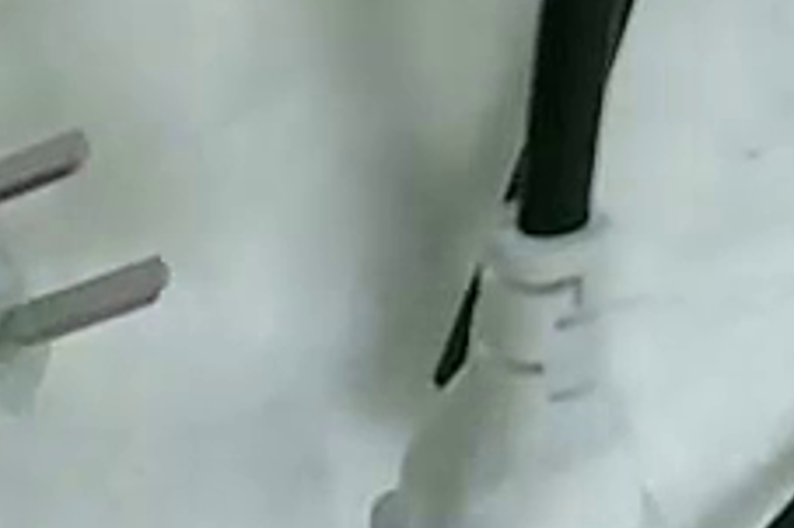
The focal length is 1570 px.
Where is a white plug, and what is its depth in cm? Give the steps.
Position in the image: (512, 477)
Opposite edges: (403, 466), (630, 422)
Size in pixels = sqrt((630 - 403)**2 + (466 - 422)**2) = 231 px
Actual size ~ 2.0 cm
Depth = focal length * actual size / size in pixels = 1570 * 2.0 / 231 = 13.6 cm
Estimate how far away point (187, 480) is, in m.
0.150
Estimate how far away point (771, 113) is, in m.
0.125
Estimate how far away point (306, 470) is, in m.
0.148
